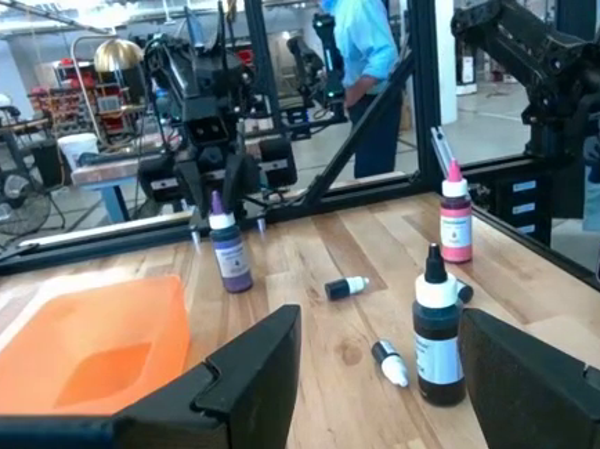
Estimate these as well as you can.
<question>Should a gripper that must stay clear of the purple-capped bottle at (228,246) avoid moving right from the pink-capped bottle at (456,214), as seen by the camera?
A: no
B: yes</question>
<answer>A</answer>
<question>To widen the gap between the purple-capped bottle at (228,246) and the pink-capped bottle at (456,214) by moving only the purple-capped bottle at (228,246), should it be shoved right or left in the image?
A: left
B: right</question>
<answer>A</answer>
